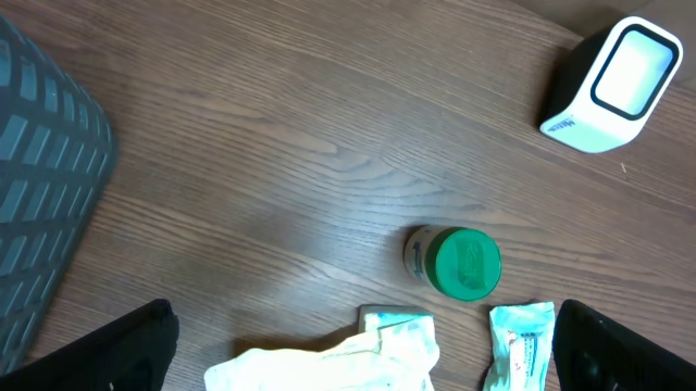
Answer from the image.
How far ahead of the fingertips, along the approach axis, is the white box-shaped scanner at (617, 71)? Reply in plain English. Depth-wise, along the approach, the white box-shaped scanner at (617, 71) lies in front of the fingers by 0.316 meters.
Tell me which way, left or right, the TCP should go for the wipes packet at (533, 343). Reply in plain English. Horizontally, the wipes packet at (533, 343) is offset from the gripper to the right.
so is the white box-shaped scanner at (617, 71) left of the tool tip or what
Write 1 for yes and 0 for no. 0
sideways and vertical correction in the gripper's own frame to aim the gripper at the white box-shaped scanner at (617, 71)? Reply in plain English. To line the gripper up with the white box-shaped scanner at (617, 71) in its own frame, it should move 0.280 meters to the right and 0.029 meters up.
